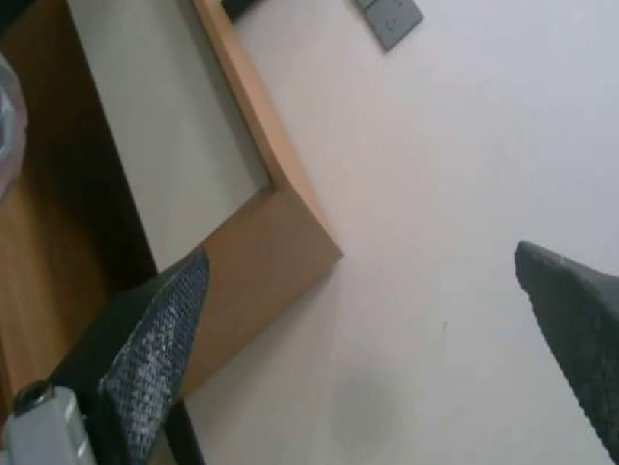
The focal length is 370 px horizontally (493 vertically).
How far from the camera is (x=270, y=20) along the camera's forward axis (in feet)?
2.728

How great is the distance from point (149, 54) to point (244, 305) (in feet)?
0.942

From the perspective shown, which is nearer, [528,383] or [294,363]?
[528,383]

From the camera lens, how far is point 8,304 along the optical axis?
1.635 ft

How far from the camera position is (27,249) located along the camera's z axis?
56.6 cm

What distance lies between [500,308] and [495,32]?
391mm

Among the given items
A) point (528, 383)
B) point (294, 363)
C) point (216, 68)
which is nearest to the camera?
point (216, 68)

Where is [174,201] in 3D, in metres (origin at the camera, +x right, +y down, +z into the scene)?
(-0.153, -0.026, 0.430)

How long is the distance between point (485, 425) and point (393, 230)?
296mm

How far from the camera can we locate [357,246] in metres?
0.698

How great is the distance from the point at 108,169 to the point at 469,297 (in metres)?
0.749

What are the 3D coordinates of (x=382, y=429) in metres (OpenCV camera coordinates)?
(0.129, 0.261, 0.637)

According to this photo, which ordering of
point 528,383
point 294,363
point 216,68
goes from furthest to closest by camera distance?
point 294,363
point 528,383
point 216,68

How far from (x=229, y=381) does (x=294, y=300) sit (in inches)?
7.14

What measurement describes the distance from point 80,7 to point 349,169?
1.501 feet

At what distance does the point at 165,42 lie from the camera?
0.470m

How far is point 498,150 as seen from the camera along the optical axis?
0.651m

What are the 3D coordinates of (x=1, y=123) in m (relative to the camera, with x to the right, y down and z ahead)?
(-0.232, -0.061, 0.293)

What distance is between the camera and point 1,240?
533mm

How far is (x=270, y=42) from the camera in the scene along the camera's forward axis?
823 millimetres

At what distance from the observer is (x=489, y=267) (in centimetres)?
62.5

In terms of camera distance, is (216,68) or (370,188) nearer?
(216,68)

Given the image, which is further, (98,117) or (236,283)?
(98,117)
